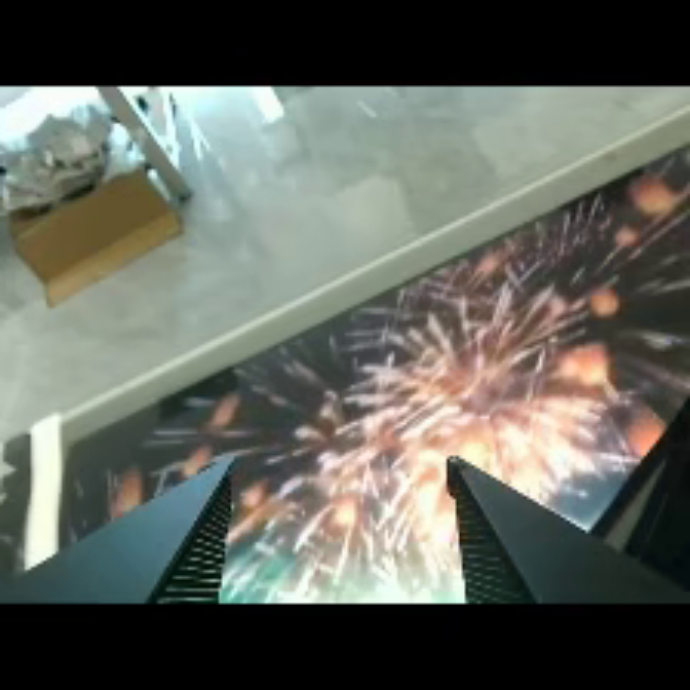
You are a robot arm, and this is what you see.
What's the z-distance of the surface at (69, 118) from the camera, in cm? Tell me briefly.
From the lens, the surface at (69, 118) is about 345.5 cm away.

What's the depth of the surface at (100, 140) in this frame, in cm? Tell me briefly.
From the lens, the surface at (100, 140) is about 335.0 cm away.

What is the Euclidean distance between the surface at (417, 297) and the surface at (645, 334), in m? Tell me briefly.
Between the surface at (417, 297) and the surface at (645, 334), the distance is 0.305 m.

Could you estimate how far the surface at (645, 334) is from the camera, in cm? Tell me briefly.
The surface at (645, 334) appears at a camera distance of 79.5 cm.

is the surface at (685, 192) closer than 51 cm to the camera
no

